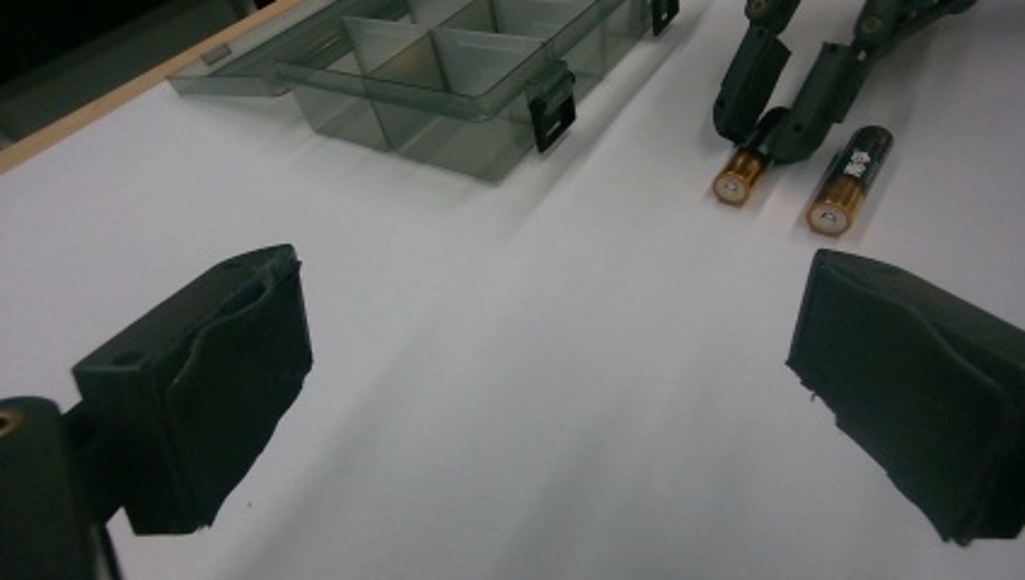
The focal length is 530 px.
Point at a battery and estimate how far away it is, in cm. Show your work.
Pixel: (852, 172)
Endpoints: (828, 169), (869, 189)
Size in the image = sqrt((869 - 828)^2 + (189 - 169)^2) = 46 px
Physical size ≈ 1.5 cm
Depth = focal length * physical size / size in the image = 530 * 1.5 / 46 = 17.3 cm
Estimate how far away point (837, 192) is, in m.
0.17
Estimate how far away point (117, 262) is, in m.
0.24
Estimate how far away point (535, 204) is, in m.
0.21
